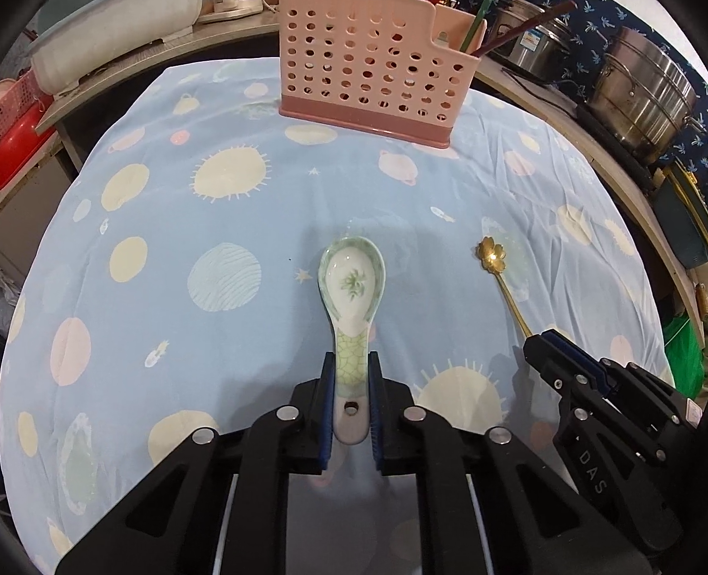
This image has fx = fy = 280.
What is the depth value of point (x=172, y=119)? About 0.222 m
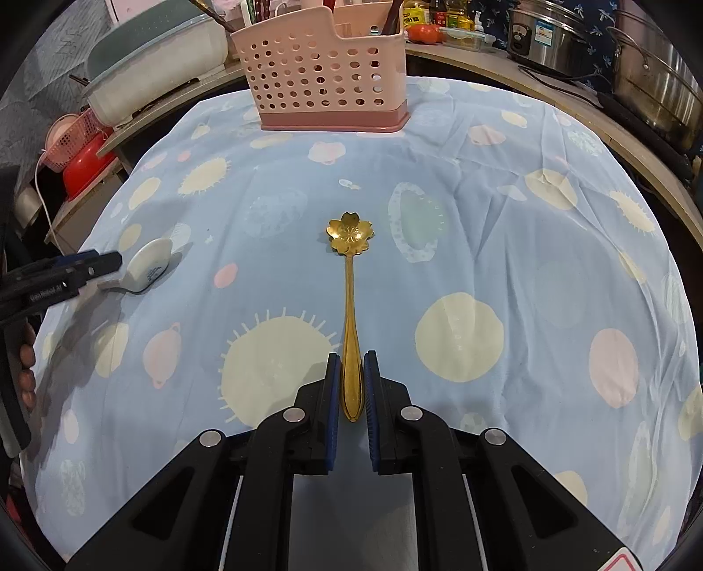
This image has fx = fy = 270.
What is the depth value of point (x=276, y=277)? About 0.158 m
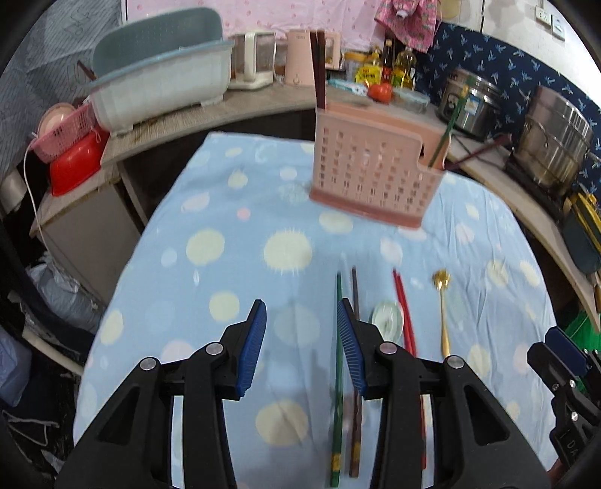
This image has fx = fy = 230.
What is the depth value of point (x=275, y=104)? About 0.520 m
